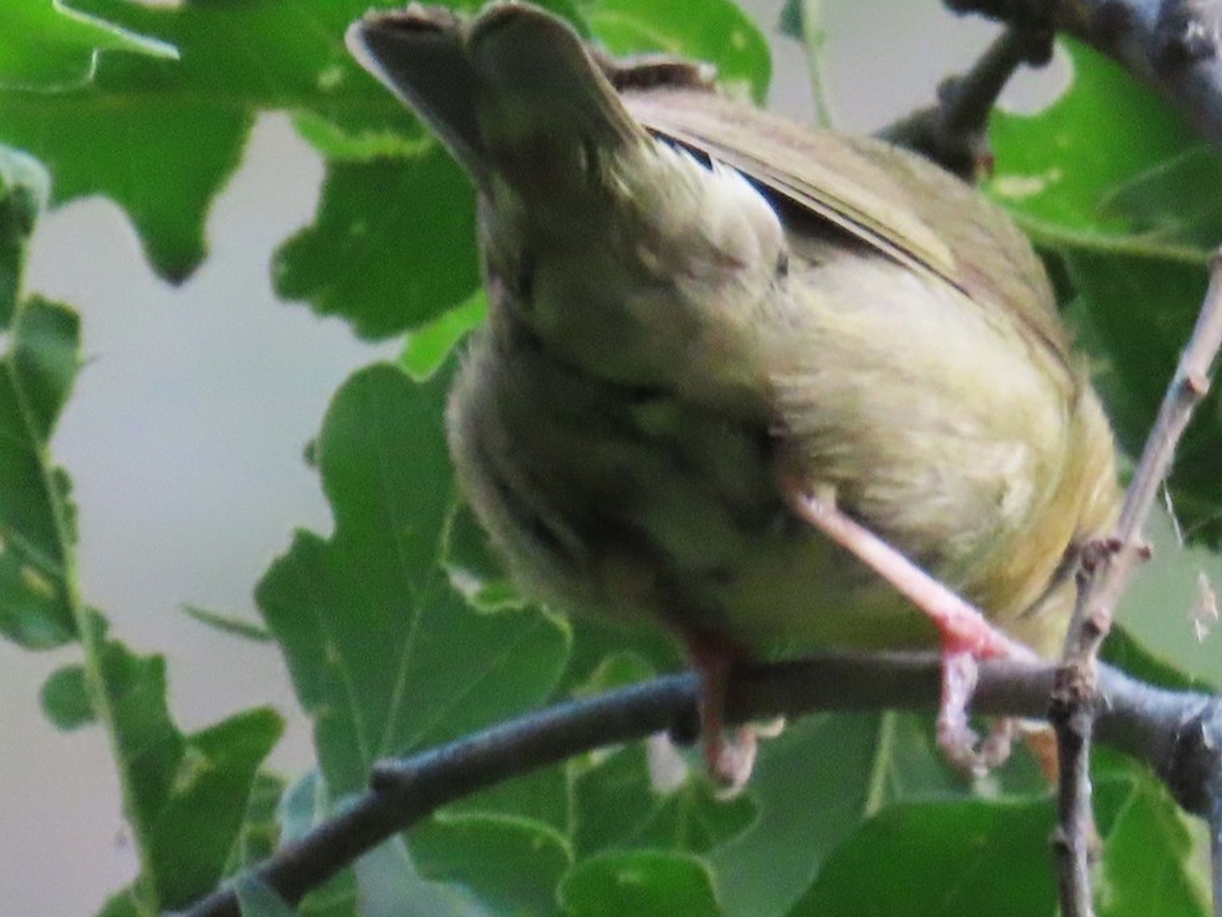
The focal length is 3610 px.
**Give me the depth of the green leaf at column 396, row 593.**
0.357 meters

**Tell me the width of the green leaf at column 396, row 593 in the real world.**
0.038 meters

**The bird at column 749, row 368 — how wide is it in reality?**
0.057 meters

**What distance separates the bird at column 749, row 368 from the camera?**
0.345 meters

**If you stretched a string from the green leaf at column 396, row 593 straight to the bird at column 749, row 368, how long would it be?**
0.043 meters

